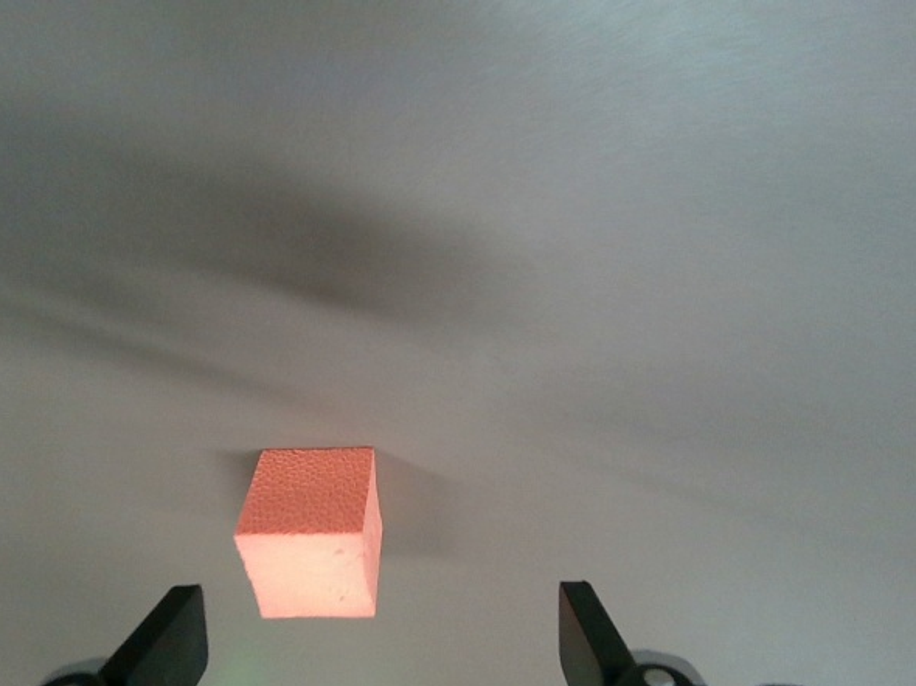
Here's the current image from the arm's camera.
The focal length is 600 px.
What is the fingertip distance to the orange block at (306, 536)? approximately 110 mm
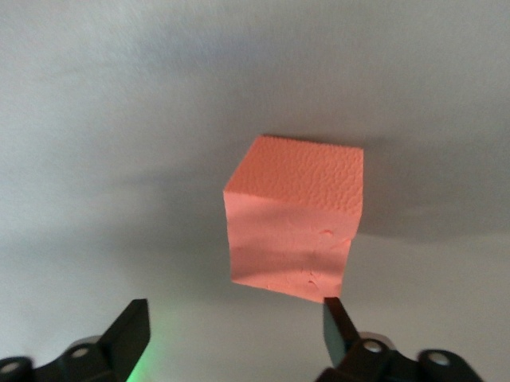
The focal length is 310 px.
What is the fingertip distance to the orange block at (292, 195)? approximately 71 mm
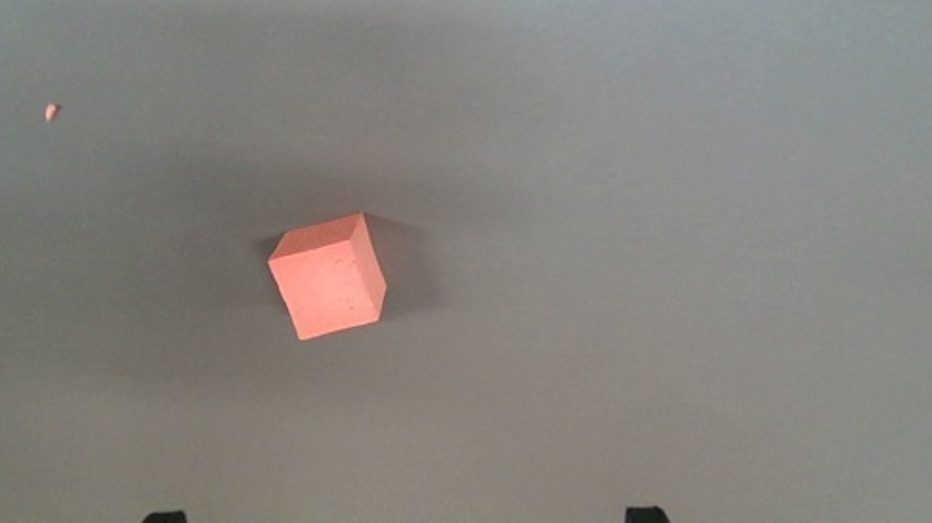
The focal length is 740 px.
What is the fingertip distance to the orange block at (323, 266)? approximately 338 mm
